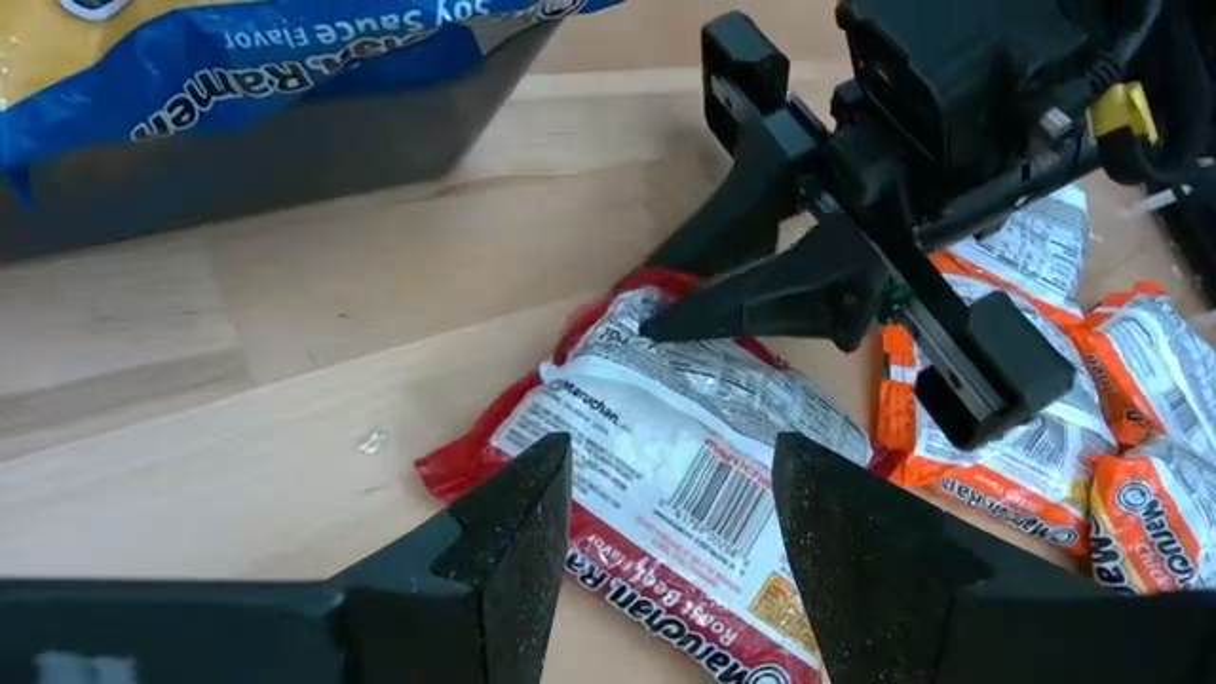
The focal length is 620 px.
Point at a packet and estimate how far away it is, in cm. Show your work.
Pixel: (673, 411)
Endpoints: (602, 595), (763, 350)
Span in the image = √((763 - 602)² + (595 - 350)²) = 293 px
True span ≈ 9.9 cm
Depth = focal length × true span / span in the image = 620 × 9.9 / 293 = 20.9 cm
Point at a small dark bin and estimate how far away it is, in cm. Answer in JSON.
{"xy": [361, 143], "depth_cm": 16.9}
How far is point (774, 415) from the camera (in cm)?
20.9
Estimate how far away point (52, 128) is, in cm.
10.3
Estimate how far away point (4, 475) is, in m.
0.141
